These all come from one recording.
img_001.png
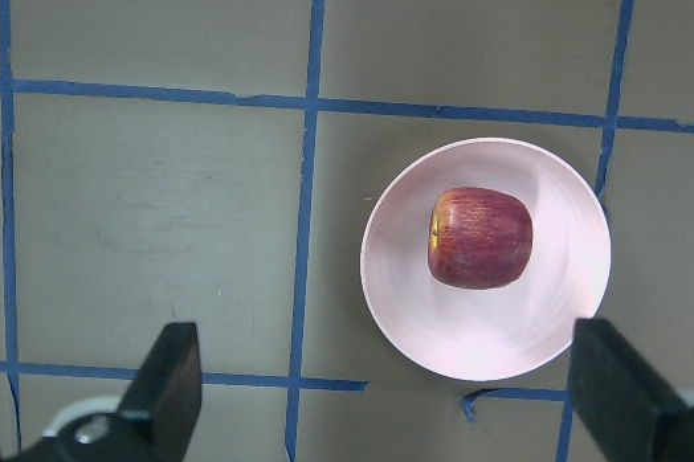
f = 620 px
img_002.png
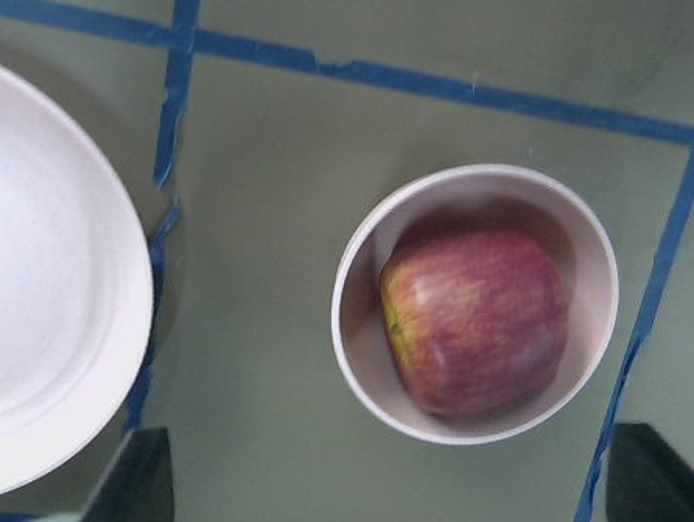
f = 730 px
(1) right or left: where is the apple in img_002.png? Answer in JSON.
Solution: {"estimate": "right"}
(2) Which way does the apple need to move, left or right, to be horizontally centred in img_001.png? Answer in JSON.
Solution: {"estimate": "left"}
